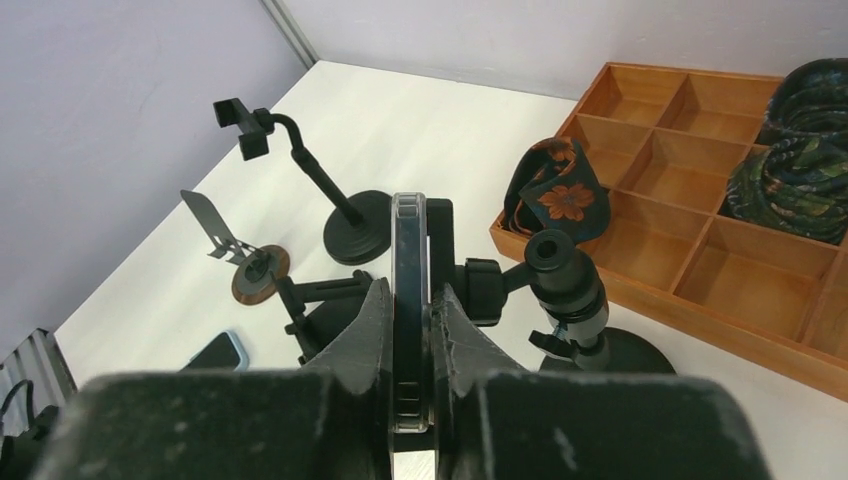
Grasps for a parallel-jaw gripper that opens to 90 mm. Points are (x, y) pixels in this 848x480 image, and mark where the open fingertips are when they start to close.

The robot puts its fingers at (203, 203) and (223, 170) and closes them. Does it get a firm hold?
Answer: No

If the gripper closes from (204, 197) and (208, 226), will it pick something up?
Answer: No

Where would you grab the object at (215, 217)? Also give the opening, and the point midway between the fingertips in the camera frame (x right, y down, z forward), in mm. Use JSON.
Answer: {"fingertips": [[190, 231], [222, 192]], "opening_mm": 62, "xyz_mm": [-263, -36, 526]}

